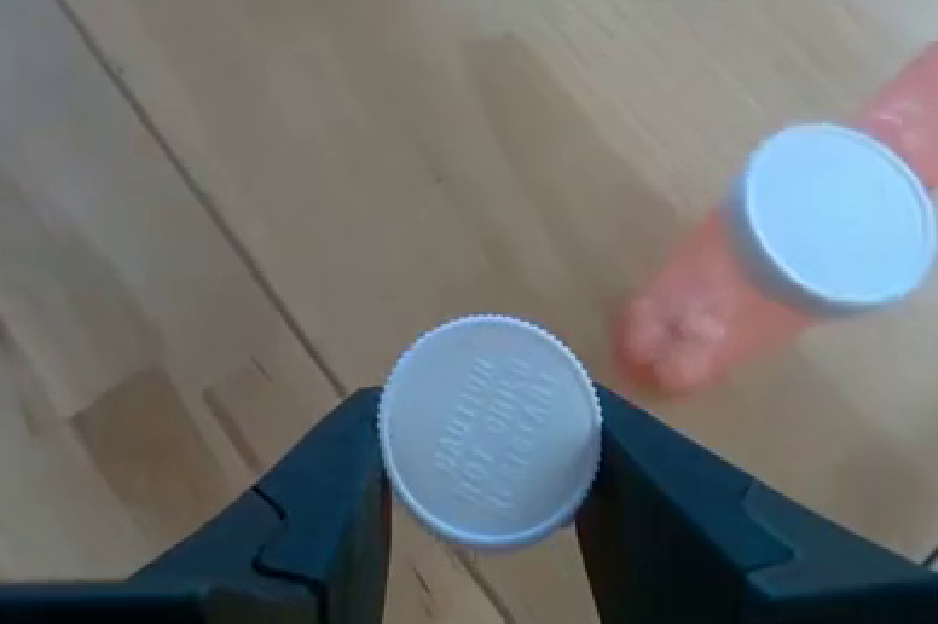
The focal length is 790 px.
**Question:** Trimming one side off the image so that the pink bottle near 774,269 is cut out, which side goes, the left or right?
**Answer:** Right

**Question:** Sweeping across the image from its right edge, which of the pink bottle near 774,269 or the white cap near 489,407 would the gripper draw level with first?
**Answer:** The pink bottle

